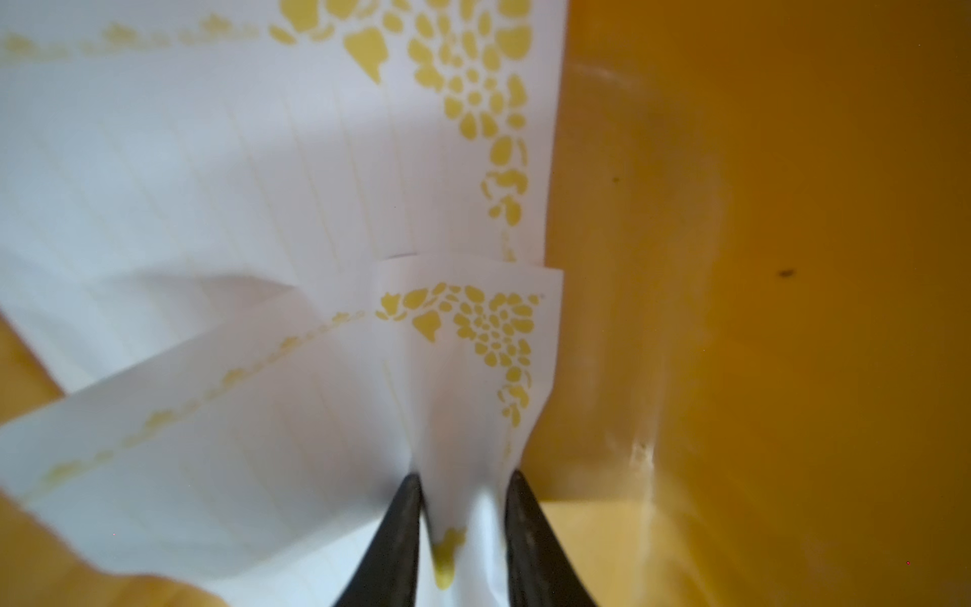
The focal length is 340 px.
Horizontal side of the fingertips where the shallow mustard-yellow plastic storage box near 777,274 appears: right
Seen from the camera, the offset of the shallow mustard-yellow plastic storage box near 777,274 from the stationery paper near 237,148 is 9.2cm right, 2.0cm down and 0.0cm back.
